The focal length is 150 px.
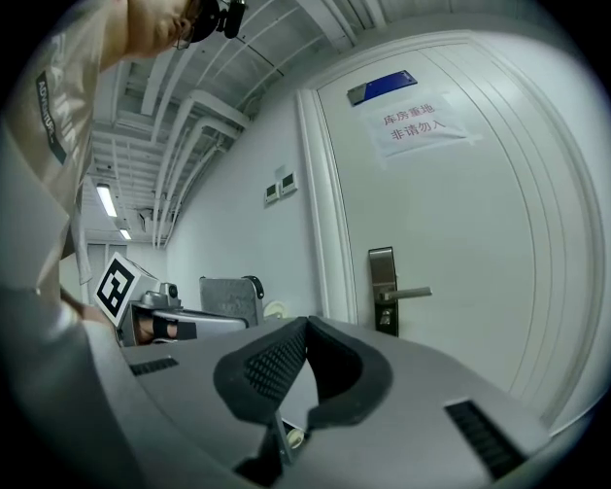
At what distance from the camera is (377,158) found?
41.3cm

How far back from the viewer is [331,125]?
51.6 cm

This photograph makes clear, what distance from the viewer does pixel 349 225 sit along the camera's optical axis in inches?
18.50

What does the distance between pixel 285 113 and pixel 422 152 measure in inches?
30.77

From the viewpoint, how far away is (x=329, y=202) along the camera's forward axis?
499mm

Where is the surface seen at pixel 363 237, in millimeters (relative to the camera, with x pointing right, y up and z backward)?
(182, 21, -440)

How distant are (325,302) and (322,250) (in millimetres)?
178

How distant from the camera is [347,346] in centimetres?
6.0

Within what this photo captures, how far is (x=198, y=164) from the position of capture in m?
1.221

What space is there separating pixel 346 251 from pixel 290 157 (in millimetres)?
510

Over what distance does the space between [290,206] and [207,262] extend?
3.637 ft

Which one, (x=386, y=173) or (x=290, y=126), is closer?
(x=386, y=173)

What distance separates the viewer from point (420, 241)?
34.2cm

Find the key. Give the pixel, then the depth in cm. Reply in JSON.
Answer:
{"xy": [386, 316], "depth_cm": 37.3}

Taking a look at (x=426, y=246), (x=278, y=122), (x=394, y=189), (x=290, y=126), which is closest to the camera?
(x=426, y=246)

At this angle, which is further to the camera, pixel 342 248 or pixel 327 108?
pixel 327 108

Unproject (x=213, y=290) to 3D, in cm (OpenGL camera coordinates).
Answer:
(-47.6, -23.6, -66.7)

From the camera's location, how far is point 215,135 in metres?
1.032
